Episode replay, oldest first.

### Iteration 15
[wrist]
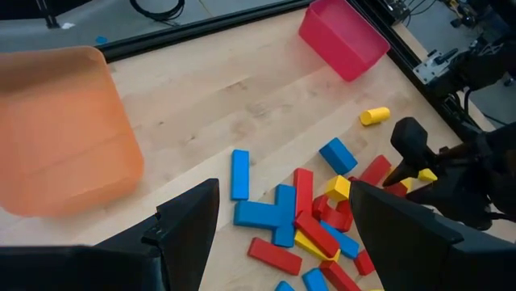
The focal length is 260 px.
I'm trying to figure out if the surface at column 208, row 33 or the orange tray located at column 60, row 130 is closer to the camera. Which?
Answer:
The orange tray located at column 60, row 130
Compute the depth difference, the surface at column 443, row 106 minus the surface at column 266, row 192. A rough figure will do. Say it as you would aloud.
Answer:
Ten inches
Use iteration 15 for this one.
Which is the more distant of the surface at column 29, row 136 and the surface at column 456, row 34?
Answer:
The surface at column 456, row 34
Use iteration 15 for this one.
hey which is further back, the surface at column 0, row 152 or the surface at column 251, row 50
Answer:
The surface at column 251, row 50

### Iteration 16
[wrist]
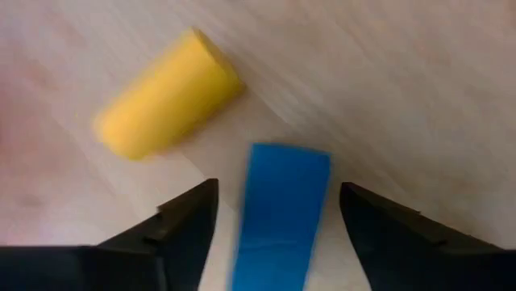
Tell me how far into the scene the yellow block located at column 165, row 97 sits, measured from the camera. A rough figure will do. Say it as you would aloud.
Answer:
Four inches
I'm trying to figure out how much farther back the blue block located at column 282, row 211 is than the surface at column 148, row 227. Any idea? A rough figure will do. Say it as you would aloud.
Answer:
One inch
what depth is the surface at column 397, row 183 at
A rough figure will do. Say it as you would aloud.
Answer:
Four inches
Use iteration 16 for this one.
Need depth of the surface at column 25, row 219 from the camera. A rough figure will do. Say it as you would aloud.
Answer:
Six inches
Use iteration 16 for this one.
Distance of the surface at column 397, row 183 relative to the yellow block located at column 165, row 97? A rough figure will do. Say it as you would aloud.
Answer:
Four inches
